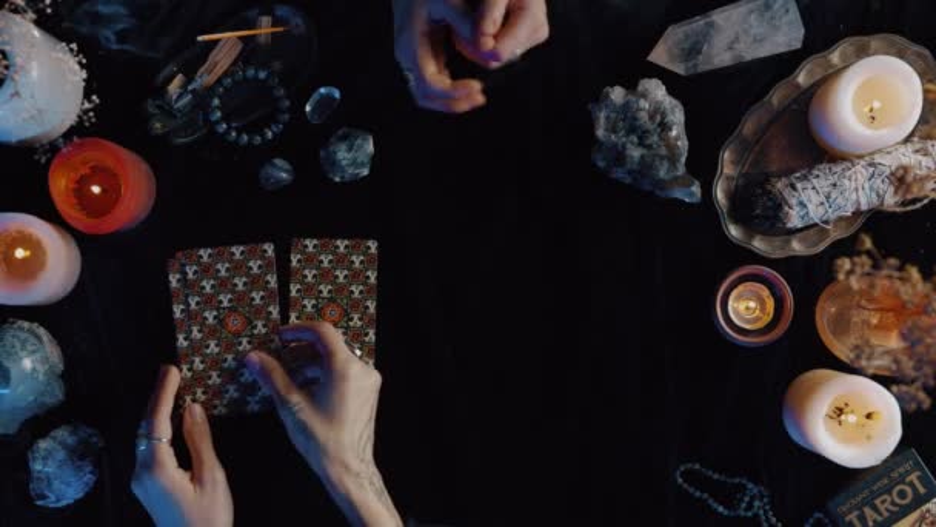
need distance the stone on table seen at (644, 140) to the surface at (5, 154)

493 mm

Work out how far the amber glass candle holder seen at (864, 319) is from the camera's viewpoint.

Approximately 780 mm.

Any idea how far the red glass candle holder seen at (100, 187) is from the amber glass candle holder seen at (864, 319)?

~584 mm

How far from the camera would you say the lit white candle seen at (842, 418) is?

Somewhere near 764 mm.

